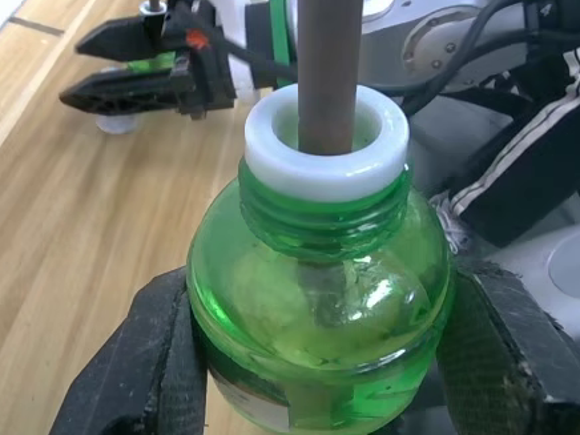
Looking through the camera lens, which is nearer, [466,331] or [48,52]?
[466,331]

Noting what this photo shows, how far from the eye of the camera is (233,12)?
286mm

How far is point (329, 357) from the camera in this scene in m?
0.072

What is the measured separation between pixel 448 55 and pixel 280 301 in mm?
247

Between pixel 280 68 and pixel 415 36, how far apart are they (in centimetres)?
7.3

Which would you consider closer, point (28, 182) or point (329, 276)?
point (329, 276)

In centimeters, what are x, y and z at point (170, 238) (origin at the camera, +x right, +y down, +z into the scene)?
(-7.0, 1.3, 30.8)

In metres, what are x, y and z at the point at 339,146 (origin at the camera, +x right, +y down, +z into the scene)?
(0.006, -0.009, 0.068)

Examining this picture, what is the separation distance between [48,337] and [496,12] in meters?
0.273

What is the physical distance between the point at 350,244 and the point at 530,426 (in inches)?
1.21

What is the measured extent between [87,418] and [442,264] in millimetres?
53

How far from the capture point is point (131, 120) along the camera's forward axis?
35.3 centimetres

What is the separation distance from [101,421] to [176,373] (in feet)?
0.041

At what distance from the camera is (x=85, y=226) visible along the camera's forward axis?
11.91 inches

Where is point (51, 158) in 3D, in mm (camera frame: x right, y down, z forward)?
(-153, -37, 331)

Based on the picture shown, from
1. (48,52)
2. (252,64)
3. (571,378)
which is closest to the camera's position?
(571,378)

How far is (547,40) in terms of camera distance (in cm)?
26.9

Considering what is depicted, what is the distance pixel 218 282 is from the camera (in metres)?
0.075

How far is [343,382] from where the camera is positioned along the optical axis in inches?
2.90

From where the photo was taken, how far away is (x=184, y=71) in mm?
286

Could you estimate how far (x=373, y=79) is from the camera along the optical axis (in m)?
0.308

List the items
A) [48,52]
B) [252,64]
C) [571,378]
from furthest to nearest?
[48,52]
[252,64]
[571,378]
